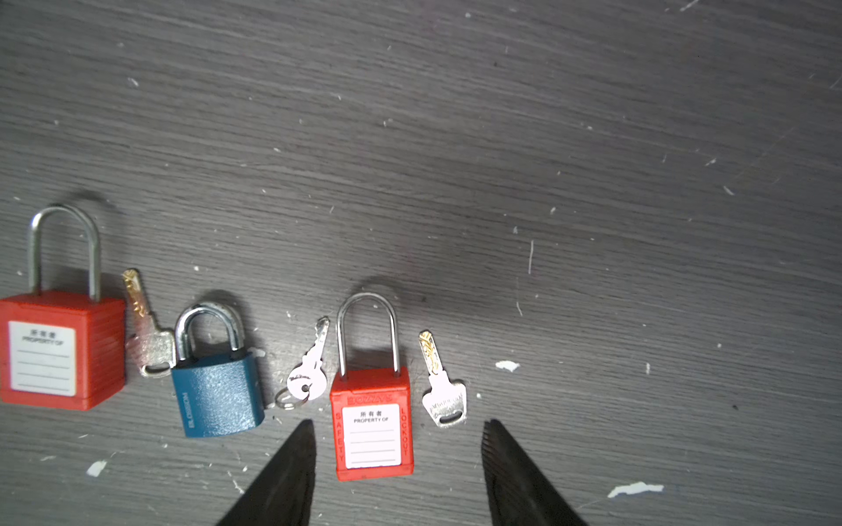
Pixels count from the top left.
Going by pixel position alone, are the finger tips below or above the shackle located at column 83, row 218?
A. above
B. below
B.
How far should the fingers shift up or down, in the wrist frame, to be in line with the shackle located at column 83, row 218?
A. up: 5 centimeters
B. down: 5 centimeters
A.
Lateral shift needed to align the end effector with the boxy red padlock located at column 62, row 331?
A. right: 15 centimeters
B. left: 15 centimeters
B.
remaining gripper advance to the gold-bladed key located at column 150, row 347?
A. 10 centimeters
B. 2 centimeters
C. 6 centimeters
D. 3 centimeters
C.
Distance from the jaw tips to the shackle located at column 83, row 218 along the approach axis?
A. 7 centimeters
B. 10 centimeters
A.
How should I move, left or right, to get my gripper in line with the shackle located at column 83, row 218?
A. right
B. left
B.
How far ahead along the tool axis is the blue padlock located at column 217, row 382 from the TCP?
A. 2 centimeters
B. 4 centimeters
B.
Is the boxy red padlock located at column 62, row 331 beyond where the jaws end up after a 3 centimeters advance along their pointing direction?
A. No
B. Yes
B.
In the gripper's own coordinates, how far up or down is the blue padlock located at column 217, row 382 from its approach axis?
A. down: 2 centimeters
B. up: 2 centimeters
A.
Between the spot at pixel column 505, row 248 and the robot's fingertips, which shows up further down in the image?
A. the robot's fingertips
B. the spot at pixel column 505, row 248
A.
